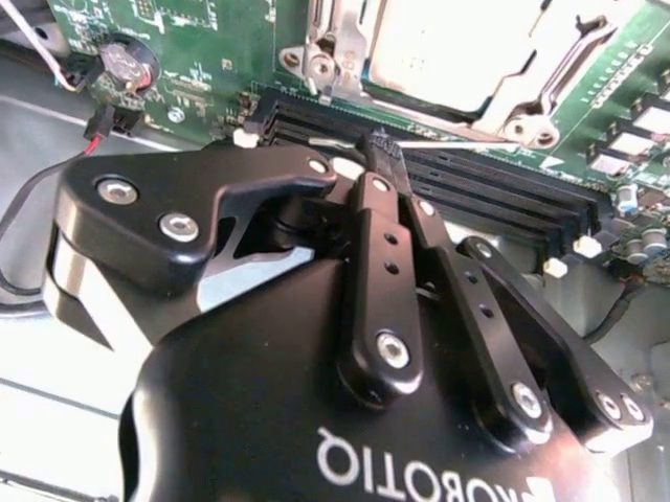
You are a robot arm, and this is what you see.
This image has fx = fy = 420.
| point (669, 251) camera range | 0.179 m. |
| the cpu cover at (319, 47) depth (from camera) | 0.131 m. |
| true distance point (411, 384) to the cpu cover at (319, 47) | 0.107 m. |
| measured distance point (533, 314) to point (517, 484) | 0.052 m. |
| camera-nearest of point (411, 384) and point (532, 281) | Point (411, 384). |
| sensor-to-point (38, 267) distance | 0.162 m. |
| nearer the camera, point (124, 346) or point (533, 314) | Point (124, 346). |
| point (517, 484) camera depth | 0.072 m. |
